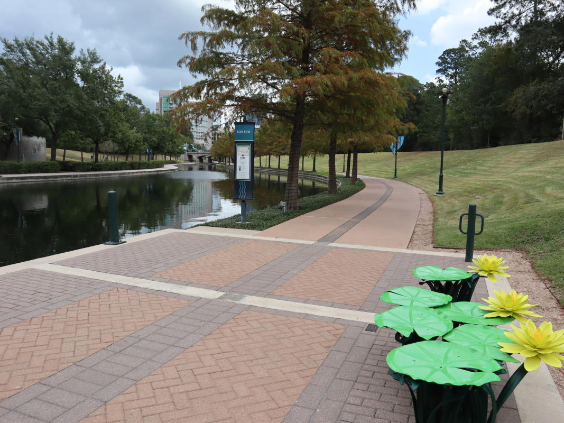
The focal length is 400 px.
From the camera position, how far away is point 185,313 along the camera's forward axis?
470 centimetres

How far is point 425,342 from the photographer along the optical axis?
9.00 feet

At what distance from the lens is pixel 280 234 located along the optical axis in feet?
32.2

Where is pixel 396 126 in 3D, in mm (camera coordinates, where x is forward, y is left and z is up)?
(18807, -5448, 4068)

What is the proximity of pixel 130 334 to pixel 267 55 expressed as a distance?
9.73m

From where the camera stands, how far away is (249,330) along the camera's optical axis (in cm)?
425

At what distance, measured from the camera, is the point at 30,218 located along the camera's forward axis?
1384 cm

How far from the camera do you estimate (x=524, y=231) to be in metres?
8.35

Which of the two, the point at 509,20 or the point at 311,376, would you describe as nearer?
the point at 311,376

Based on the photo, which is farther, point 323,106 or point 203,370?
point 323,106

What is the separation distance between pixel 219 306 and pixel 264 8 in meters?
10.1

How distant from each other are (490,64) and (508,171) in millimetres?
28810

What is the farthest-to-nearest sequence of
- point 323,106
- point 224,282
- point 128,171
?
point 128,171, point 323,106, point 224,282

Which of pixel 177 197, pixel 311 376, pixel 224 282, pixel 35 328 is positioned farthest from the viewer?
pixel 177 197

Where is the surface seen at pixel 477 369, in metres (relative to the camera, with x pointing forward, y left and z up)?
(2.64, -1.31, -1.06)

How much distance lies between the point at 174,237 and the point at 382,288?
541cm

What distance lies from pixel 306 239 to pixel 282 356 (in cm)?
569

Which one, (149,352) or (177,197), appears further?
(177,197)

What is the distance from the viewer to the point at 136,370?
3.46m

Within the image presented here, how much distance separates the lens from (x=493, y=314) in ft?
9.85

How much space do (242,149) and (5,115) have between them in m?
36.7

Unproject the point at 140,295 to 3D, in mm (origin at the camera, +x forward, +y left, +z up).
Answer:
(5310, 1873, -1116)

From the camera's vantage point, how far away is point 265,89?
12.3 m
